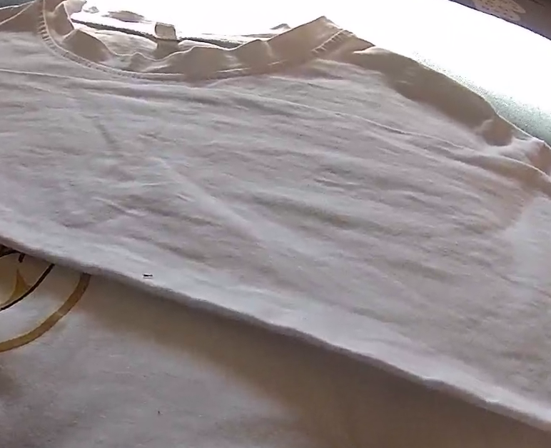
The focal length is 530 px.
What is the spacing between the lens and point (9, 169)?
0.20 m

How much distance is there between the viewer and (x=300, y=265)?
0.18 m

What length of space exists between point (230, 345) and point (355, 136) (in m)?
0.13

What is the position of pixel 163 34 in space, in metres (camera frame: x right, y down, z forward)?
(-0.061, -0.115, 0.299)

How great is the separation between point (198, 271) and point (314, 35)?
18.9 centimetres

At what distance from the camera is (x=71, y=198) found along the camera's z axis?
19.4cm

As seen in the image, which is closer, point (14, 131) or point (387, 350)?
point (387, 350)

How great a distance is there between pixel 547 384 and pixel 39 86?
264mm

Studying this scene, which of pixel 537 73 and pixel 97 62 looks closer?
pixel 97 62

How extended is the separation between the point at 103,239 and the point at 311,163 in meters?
0.09

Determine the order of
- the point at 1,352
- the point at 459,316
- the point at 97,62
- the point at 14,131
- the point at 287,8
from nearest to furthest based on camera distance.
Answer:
the point at 1,352 < the point at 459,316 < the point at 14,131 < the point at 97,62 < the point at 287,8

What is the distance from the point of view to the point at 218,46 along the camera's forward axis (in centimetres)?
30.1

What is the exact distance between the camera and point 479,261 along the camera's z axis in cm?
20.0

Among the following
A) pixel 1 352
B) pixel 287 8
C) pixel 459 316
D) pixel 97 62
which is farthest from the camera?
pixel 287 8

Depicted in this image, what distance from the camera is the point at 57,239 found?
0.18m

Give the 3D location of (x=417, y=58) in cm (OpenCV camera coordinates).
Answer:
(9.5, -11.1, 33.1)

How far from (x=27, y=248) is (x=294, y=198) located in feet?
0.34

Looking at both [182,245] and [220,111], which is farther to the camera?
[220,111]

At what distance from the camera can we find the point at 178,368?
153 millimetres

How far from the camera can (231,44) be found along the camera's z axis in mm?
303

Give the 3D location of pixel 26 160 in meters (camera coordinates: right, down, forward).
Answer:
(-0.104, -0.031, 0.209)

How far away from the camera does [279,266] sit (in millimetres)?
182

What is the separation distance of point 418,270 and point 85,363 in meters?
0.12
